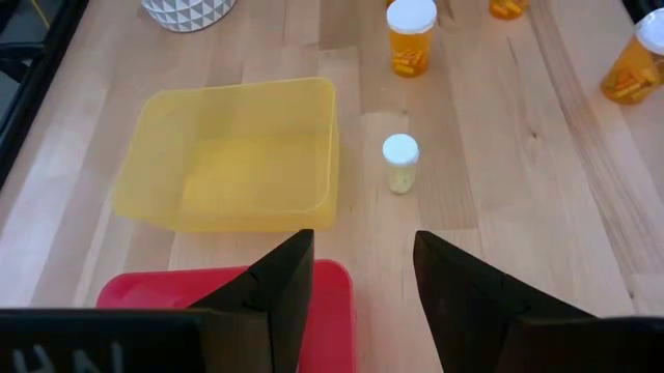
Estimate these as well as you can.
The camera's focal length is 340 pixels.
What translation, sideways and vertical only, points the jaws at the white cap at (416, 22)? A rough figure will do.
Right by 6 cm and up by 10 cm.
What's the forward offset of the small bottle at (399, 149) from the fingertips along the tool axis? A rough figure will do.
15 cm.
Is the gripper lined up with the small bottle at (399, 149) to within 2.5 cm?
No.
Sideways, where's the yellow bin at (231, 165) compared to the fingertips? A rough figure will do.
Left by 12 cm.
Would the white cap at (416, 22) remain out ahead of the end effector after it moves 60 cm forward?
No.
